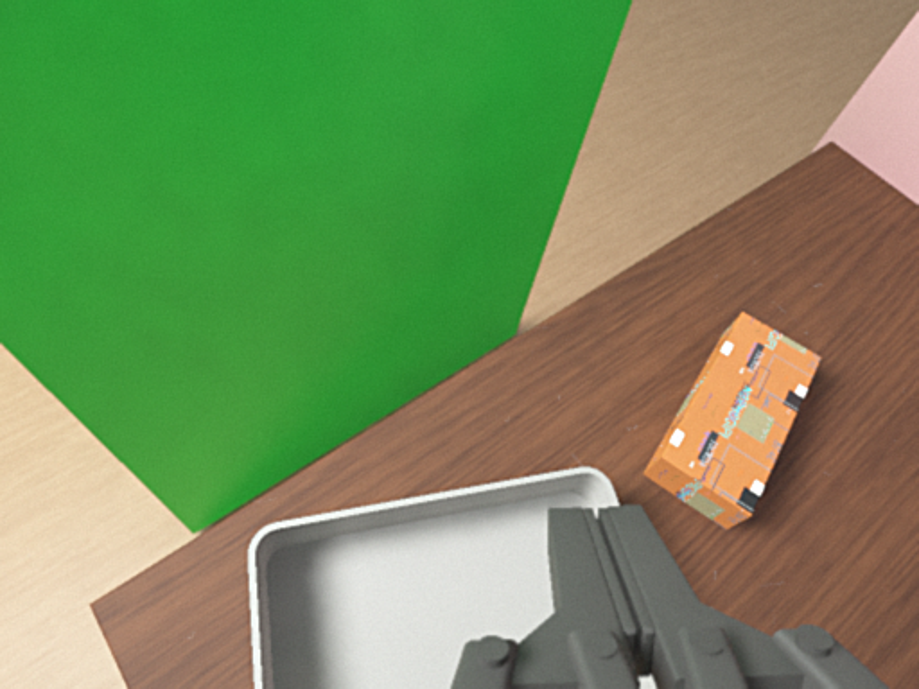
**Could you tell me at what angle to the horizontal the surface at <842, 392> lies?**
0 degrees

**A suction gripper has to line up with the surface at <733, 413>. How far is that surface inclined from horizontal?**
0 degrees

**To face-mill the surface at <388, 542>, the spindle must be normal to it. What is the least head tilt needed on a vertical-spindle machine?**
0 degrees

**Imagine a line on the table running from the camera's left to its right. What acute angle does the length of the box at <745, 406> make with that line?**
55 degrees

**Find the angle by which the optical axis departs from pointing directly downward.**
31 degrees

